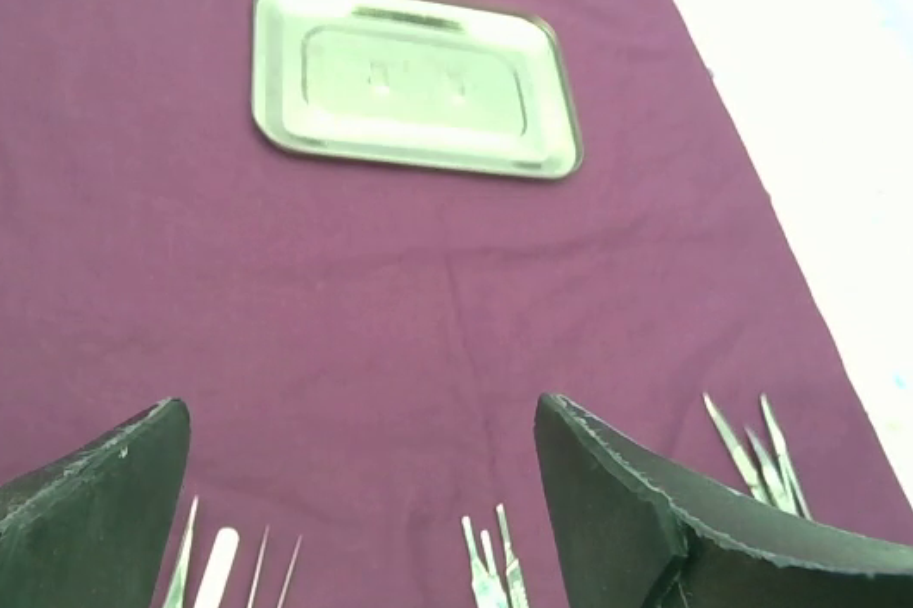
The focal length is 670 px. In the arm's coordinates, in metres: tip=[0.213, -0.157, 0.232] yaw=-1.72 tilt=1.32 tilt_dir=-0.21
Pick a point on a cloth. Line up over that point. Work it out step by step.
Cloth: pixel (360, 328)
Spot straight below the gripper: (275, 538)
Offset right in the image ≈ 0.041 m
Offset up in the image ≈ 0.120 m
Image right, in the arm's axes = (cos(yaw), sin(yaw)) = (cos(-1.72), sin(-1.72)) = (-0.149, -0.989)
Image up, in the arm's axes = (-sin(yaw), cos(yaw)) = (0.989, -0.149)
Move = offset right · image right + offset up · image up = 0.041 · (-0.149, -0.989) + 0.120 · (0.989, -0.149) = (0.113, -0.058) m
Target = tip + move = (0.213, -0.157) + (0.113, -0.058) = (0.326, -0.215) m
Length of the move = √(0.113² + (-0.058)²) = 0.127 m
Lined up already (within 0.02 m)? 0.127 ≥ 0.02, so no
